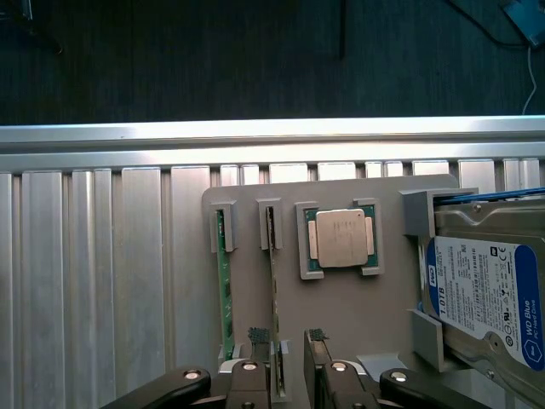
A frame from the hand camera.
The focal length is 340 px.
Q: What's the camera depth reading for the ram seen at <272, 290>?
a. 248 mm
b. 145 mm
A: a.
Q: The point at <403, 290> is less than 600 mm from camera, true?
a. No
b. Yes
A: b.
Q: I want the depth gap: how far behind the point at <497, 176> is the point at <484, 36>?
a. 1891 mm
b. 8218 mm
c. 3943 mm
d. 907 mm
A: d.
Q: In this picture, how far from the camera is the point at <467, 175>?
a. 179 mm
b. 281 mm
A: b.
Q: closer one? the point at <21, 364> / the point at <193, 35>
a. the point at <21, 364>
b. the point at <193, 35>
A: a.
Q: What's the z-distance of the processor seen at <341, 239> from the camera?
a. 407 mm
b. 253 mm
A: b.
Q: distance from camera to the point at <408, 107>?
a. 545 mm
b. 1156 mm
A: b.
